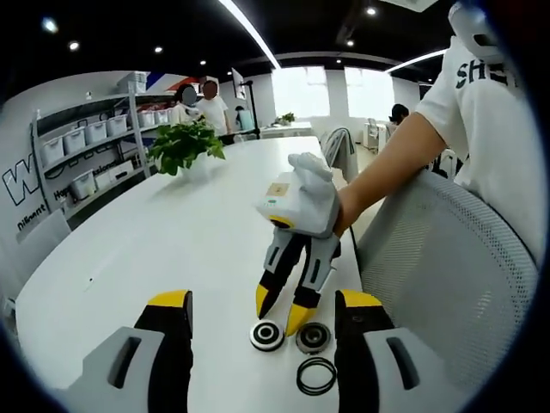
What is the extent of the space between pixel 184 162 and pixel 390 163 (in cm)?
76.9

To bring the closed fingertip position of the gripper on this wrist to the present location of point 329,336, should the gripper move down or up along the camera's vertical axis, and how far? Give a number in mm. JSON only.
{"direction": "down", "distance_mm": 91}

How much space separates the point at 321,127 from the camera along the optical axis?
5091mm

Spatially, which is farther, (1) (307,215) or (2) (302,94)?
(2) (302,94)

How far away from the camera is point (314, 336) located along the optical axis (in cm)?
17.1

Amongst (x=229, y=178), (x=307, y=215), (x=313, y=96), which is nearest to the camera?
(x=307, y=215)

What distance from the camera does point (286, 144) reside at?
4.548 ft

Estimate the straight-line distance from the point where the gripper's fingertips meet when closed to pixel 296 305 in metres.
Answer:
0.09

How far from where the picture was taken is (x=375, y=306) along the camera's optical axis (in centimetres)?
7.7

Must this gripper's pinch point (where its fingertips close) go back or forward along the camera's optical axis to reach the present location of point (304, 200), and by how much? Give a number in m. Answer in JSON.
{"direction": "forward", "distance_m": 0.049}

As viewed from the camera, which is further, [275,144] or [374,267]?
[275,144]

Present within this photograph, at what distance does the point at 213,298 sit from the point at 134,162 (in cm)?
290.9

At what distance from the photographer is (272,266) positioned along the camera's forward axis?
22.7 centimetres

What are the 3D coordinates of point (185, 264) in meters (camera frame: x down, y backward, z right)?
(0.111, -0.326, -0.175)

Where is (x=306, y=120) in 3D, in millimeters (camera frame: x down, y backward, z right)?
(-2744, -5074, 1069)

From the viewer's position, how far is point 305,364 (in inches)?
6.02

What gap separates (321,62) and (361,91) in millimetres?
1512

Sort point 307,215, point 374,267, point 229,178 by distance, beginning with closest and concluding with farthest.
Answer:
point 307,215 < point 374,267 < point 229,178

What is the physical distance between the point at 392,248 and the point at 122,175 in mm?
2588

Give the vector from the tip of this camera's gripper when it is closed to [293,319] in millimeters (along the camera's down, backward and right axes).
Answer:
(67, -65, 21)

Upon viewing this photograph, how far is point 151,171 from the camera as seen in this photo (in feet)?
7.26

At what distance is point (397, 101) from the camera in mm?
4003

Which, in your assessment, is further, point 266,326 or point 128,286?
point 128,286

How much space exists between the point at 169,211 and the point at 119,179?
189.1 cm

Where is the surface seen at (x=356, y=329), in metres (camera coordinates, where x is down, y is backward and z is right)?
(0.054, -0.062, 0.038)

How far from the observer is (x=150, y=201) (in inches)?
26.06

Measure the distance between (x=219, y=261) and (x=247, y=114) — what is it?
6.649 feet
